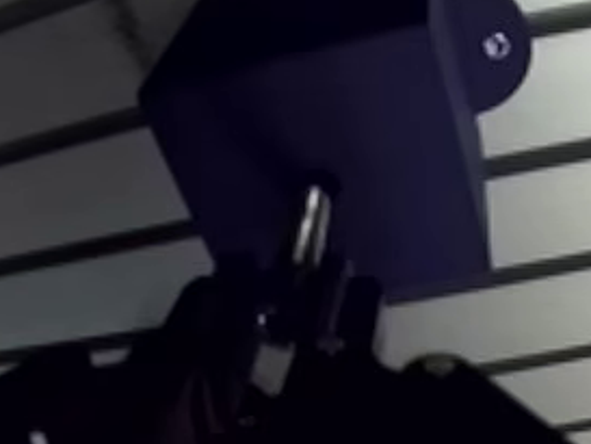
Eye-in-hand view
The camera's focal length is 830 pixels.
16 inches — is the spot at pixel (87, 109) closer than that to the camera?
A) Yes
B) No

A

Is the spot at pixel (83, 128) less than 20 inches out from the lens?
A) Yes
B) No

A

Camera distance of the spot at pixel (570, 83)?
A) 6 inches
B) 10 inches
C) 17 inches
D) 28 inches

B

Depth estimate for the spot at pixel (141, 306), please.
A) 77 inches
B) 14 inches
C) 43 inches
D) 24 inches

B

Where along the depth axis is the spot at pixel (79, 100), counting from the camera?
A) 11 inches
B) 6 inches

A

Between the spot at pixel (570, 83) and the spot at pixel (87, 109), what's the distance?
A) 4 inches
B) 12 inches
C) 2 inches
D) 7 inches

D

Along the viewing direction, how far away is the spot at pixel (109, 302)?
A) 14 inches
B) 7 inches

A

